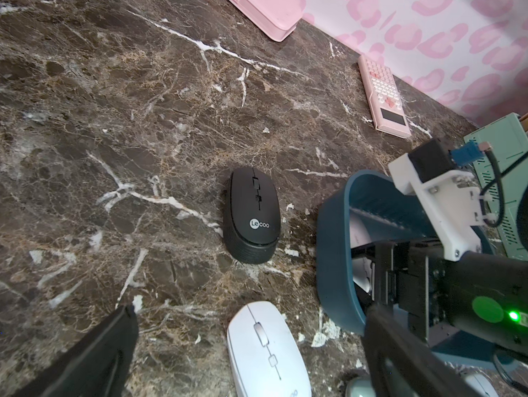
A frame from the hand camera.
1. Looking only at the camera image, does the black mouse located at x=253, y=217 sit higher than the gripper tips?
Yes.
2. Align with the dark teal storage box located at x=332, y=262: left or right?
For the dark teal storage box located at x=332, y=262, it's right.
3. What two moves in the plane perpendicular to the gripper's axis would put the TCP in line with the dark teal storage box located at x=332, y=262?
In the end effector's frame, pointing the fingers straight at the dark teal storage box located at x=332, y=262 calls for a shift of 80 millimetres to the right and 79 millimetres down.
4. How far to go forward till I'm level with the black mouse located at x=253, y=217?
The black mouse located at x=253, y=217: 130 millimetres.
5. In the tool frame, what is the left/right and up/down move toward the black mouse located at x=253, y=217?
The alignment correction needed for the black mouse located at x=253, y=217 in gripper coordinates is 4 millimetres to the right and 44 millimetres down.
